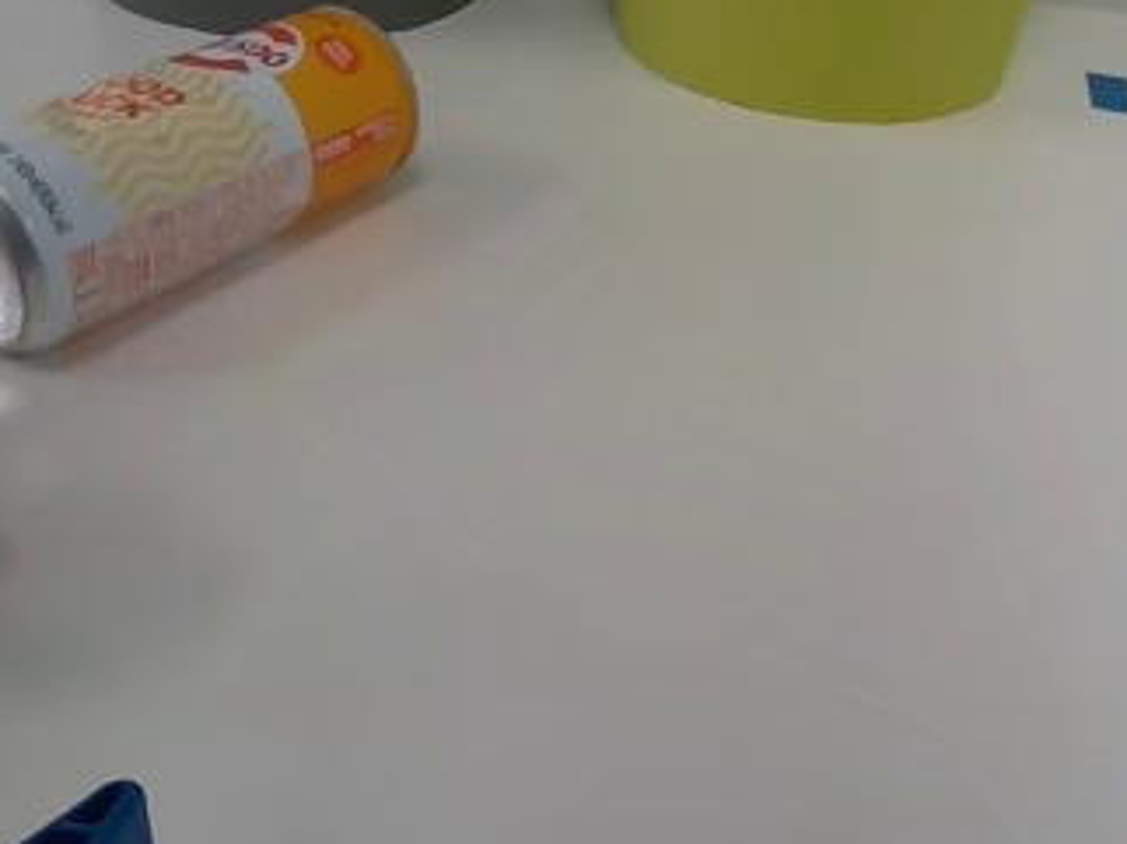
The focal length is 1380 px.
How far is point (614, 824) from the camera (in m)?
0.242
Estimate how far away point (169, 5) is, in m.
0.507
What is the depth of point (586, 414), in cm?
33.8
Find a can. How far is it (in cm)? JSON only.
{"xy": [106, 201], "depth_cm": 32.0}
